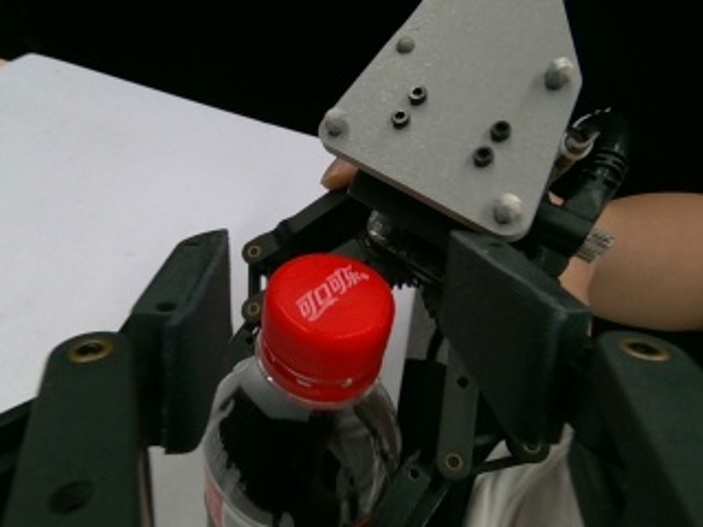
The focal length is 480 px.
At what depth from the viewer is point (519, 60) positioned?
128 millimetres

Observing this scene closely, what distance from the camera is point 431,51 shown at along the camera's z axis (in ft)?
0.427

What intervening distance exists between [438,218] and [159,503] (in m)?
0.224

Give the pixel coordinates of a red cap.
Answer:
(326, 315)

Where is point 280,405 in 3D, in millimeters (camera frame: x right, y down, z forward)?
(-19, 36, 122)

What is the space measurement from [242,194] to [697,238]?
34.6cm

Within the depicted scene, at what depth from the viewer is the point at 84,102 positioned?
476 millimetres

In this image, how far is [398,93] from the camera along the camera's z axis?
0.417 ft

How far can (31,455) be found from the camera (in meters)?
0.047

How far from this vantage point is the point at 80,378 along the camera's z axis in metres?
0.059

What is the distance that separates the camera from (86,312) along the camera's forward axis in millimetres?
315

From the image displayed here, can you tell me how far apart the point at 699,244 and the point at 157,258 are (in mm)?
376

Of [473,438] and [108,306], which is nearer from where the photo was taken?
[473,438]

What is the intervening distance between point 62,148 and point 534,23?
432 millimetres

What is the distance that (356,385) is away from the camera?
11.5cm

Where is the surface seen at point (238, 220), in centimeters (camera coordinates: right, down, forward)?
(-10.0, -3.8, 41.4)

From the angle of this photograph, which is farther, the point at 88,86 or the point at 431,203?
the point at 88,86
